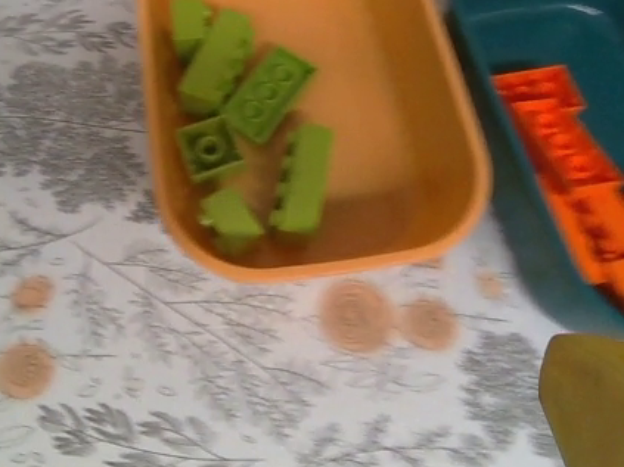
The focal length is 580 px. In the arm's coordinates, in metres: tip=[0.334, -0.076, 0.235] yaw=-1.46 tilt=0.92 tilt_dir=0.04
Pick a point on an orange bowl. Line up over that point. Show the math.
Orange bowl: at (391, 65)
Spot straight below the gripper: (221, 416)
Gap right in the image ≈ 0.106 m
Gap up in the image ≈ 0.204 m
Image right, in the arm's axes = (cos(yaw), sin(yaw)) = (cos(-1.46), sin(-1.46)) = (0.111, -0.994)
Image up, in the arm's axes = (-sin(yaw), cos(yaw)) = (0.994, 0.111)
Move = gap right × image right + gap up × image up = 0.106 × (0.111, -0.994) + 0.204 × (0.994, 0.111) = (0.215, -0.083) m
Goal = tip + move = (0.334, -0.076) + (0.215, -0.083) = (0.549, -0.159) m
Distance to move = √(0.215² + (-0.083)²) = 0.230 m
Already lined up (within 0.02 m)? 0.230 ≥ 0.02, so no
